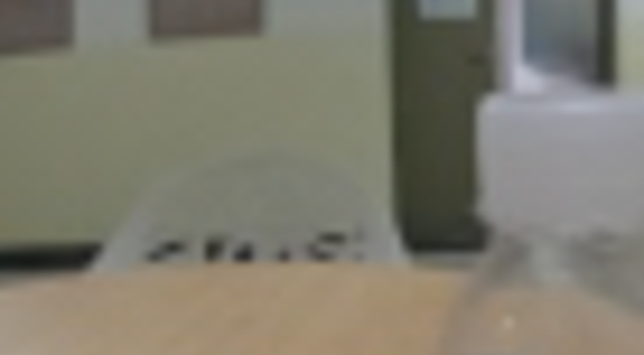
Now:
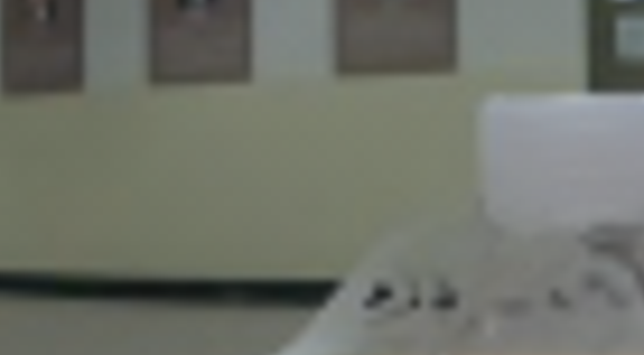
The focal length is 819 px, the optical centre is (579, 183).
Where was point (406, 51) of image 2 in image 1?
[215, 14]
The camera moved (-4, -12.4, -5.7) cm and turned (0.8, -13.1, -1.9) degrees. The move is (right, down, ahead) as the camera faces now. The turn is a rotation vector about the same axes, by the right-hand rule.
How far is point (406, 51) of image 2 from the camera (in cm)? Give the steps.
Match in image 1: (215, 14)
Lens distortion: too large to triangulate
Estimated depth ≈ 395.0 cm
